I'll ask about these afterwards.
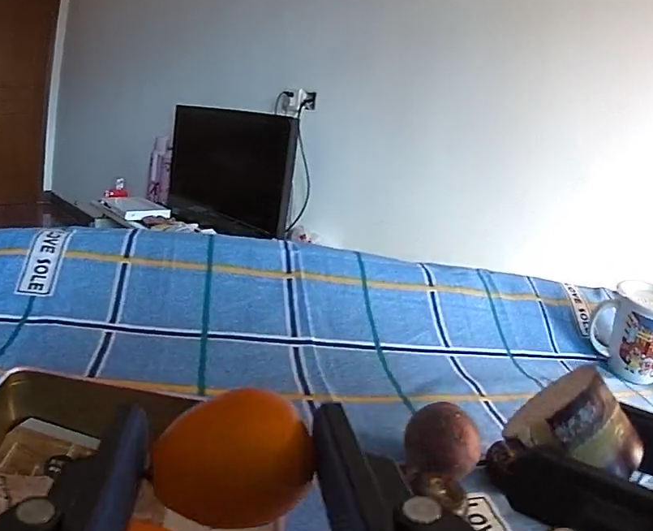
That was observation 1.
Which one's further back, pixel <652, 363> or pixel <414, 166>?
Pixel <414, 166> is more distant.
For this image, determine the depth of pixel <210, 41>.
7.2 feet, roughly.
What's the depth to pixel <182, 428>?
0.3 feet or so.
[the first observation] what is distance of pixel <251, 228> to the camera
Somewhere near 6.0 feet.
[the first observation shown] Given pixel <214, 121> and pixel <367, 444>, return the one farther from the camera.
It would be pixel <214, 121>.
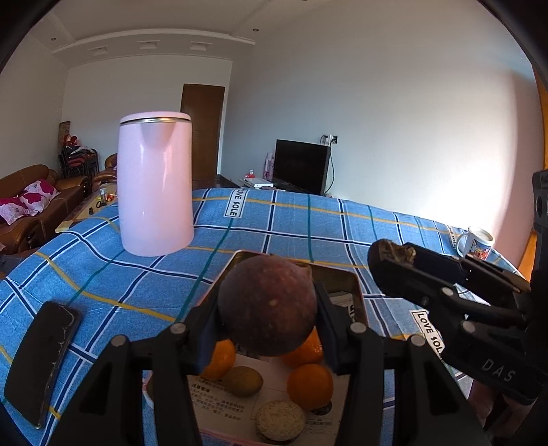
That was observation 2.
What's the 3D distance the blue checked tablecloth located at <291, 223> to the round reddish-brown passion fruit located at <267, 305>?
It comes to 1.1 feet.
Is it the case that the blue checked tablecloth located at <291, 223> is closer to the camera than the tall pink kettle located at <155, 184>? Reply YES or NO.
NO.
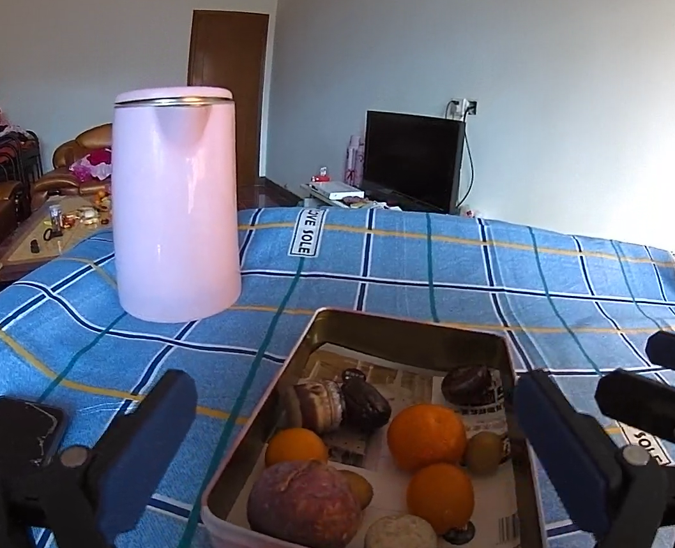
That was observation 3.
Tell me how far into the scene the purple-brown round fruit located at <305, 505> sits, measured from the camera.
It's about 0.4 feet away.
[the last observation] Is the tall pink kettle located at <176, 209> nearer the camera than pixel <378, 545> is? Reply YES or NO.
NO.
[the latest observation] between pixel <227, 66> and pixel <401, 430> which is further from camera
It's pixel <227, 66>.
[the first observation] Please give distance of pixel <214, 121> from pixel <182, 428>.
Around 6.5 feet.
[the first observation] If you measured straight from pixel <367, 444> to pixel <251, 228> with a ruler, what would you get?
Roughly 5.2 feet.
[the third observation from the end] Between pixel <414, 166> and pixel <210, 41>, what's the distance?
Around 4.2 feet.
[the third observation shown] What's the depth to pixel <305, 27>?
It's roughly 10.3 feet from the lens.
